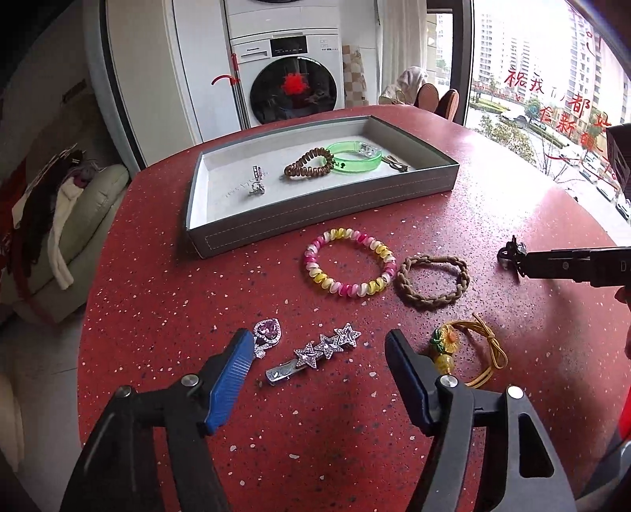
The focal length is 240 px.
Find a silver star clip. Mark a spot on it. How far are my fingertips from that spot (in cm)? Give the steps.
Where the fingertips would meet: at (317, 332), depth ≈ 13.1 cm
Silver star clip: at (327, 345), depth ≈ 13.9 cm
Ahead = object depth − fingertip depth = 13.9 − 13.1 = 0.8 cm
Right of the fingertips ≈ 0.6 cm
Down from the fingertips ≈ 1.0 cm
Straight-line distance = √(ahead² + right² + down²) = √(0.8² + 0.6² + 1.0²) = 1.4 cm
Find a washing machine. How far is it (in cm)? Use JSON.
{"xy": [290, 75], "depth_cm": 99.0}
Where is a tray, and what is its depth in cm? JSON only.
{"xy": [251, 216], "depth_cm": 18.9}
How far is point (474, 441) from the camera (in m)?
0.094
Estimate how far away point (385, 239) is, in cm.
20.4
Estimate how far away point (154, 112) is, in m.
0.686
